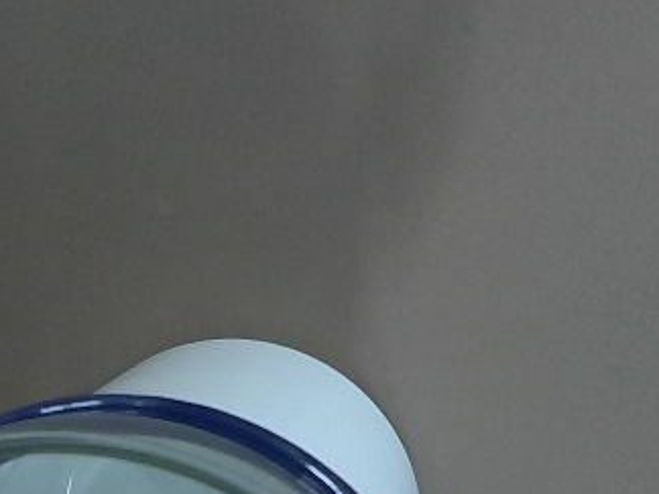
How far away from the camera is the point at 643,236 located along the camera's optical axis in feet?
0.782

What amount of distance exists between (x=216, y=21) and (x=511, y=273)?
100mm

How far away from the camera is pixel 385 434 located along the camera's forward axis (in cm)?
24.1

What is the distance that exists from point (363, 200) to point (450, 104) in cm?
3.3

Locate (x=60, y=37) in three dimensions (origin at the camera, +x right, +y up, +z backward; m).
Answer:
(-0.070, 0.054, -0.248)

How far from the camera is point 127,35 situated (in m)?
0.247

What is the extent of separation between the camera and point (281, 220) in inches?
9.71

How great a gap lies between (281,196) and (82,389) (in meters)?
0.075

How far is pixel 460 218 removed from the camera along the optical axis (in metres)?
0.242

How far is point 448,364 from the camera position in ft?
0.806

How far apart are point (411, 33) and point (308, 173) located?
44mm

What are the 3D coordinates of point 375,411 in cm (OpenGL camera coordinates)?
(1.2, -4.3, -24.3)

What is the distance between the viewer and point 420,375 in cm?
24.7

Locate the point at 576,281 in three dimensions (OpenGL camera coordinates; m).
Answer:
(0.063, -0.009, -0.241)

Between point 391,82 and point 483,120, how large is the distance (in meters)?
0.025

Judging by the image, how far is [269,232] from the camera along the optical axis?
247 millimetres

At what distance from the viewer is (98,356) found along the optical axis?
254mm

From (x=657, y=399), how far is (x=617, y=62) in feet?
0.285
